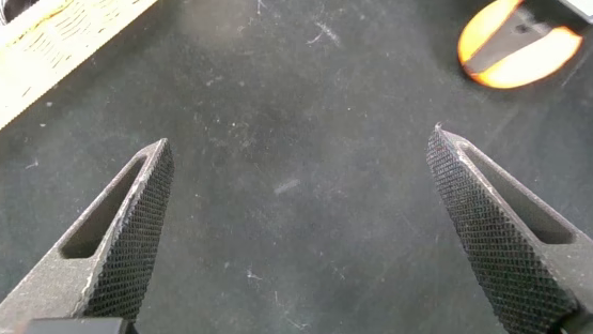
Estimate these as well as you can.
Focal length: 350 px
Next, the distance between the spot at pixel column 392, row 116 and the spot at pixel column 220, row 305. Use cm. Tell me briefly.
About 20.4 cm apart.
Is distance camera to the spot at pixel column 220, row 305 smaller than 19 cm? Write 1 for yes and 0 for no.
0
Depth estimate for the spot at pixel column 208, row 303, please. Use cm. Tell me briefly.
The camera is 24.4 cm from the spot at pixel column 208, row 303.
I want to know how far the spot at pixel column 72, row 102 is from the camera. Use cm. Tell me briefly.
Approximately 25.8 cm.
Distance from the spot at pixel column 72, row 102 to the spot at pixel column 505, row 88 (cm)? Tell me briefly.
~37.6 cm
